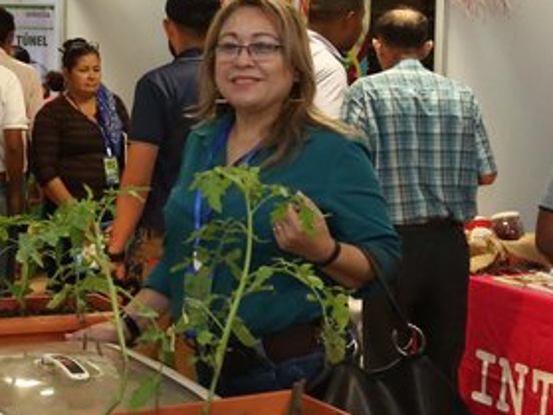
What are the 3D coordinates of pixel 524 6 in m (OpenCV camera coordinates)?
(0.91, -0.75, 4.77)

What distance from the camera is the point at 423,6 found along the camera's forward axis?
7007 mm

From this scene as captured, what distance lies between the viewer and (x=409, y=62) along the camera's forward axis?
3930mm

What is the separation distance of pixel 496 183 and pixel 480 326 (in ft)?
3.65

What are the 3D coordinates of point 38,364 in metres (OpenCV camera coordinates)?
(-0.34, 0.22, 1.74)

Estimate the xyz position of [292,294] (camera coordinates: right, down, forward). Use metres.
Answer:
(0.02, 0.14, 1.94)

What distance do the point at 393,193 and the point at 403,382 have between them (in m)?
1.57

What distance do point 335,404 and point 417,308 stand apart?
1.81 metres

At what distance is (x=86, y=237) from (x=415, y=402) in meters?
0.79

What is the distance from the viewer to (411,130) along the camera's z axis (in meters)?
3.79

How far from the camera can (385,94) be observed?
12.5 ft

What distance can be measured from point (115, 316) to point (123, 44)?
7.33 m

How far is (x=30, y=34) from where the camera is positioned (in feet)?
31.5

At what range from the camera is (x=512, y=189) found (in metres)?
4.95

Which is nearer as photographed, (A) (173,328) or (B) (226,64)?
(A) (173,328)

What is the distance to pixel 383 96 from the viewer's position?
3812 mm

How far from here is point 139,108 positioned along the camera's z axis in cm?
349

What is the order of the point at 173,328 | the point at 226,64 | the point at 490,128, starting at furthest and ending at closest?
the point at 490,128, the point at 226,64, the point at 173,328

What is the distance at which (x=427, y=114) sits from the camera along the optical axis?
3.80 metres

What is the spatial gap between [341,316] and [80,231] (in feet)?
1.22

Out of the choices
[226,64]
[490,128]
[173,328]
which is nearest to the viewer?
[173,328]

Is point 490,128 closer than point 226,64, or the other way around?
point 226,64
